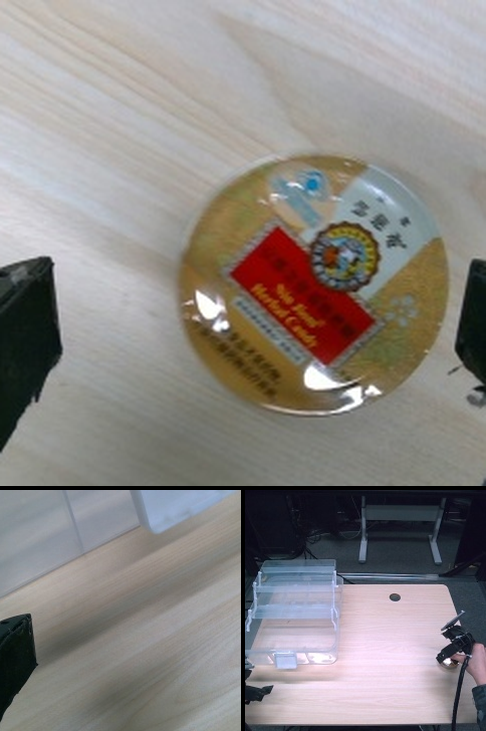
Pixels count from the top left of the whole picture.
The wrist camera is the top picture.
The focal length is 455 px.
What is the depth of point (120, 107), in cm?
13.7
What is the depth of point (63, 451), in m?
0.153
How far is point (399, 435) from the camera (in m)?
0.150
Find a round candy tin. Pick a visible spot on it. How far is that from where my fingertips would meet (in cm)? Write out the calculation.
Where the fingertips would meet: pixel (254, 276), depth ~ 11.2 cm
Round candy tin: pixel (314, 284), depth ~ 11.9 cm
Ahead = object depth - fingertip depth = 11.9 - 11.2 = 0.7 cm
Right of the fingertips ~ 1.6 cm
Down from the fingertips ~ 0.3 cm
Total distance = sqrt(ahead**2 + right**2 + down**2) = sqrt(0.7**2 + 1.6**2 + 0.3**2) = 1.8 cm
